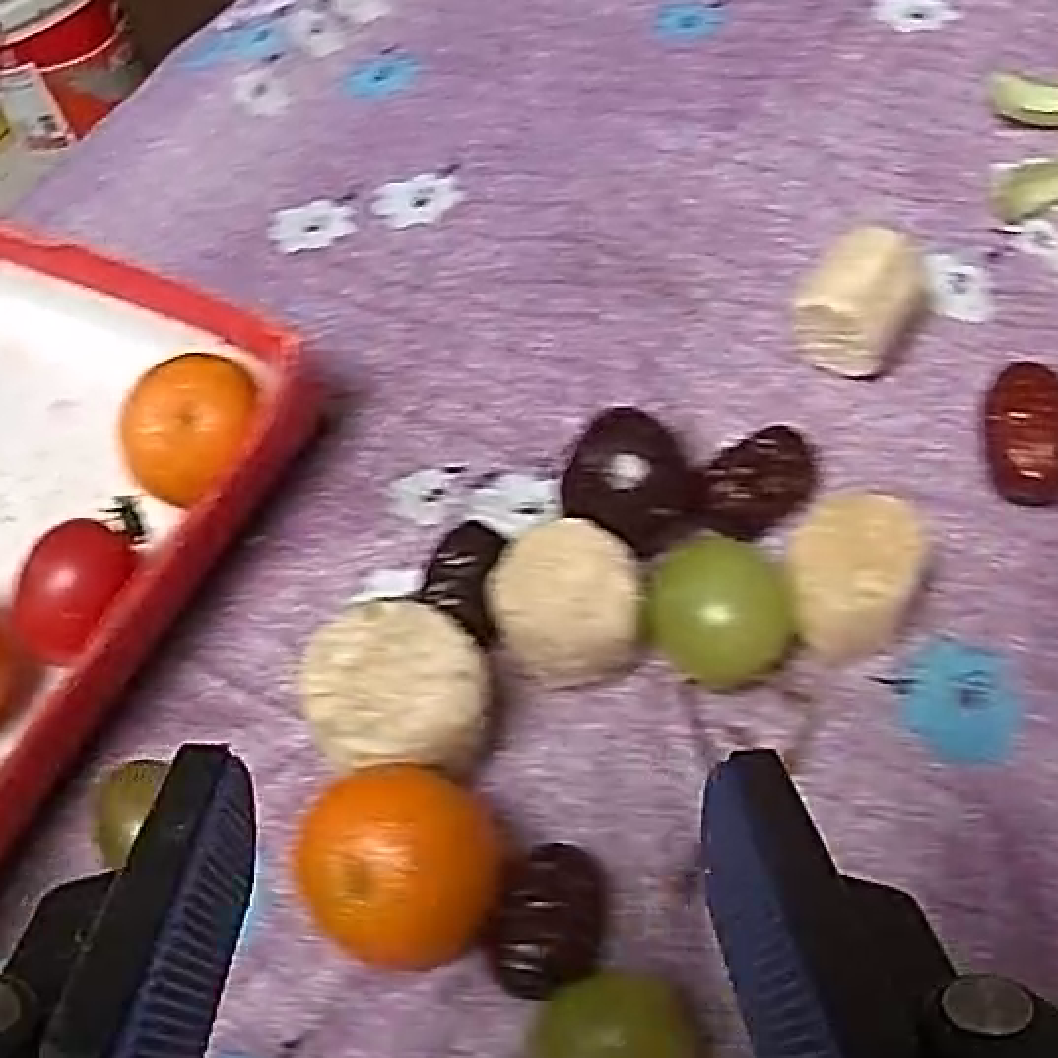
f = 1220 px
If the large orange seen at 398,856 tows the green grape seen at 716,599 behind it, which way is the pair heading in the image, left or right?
Left.

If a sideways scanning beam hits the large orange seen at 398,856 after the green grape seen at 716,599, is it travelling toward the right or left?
Left.

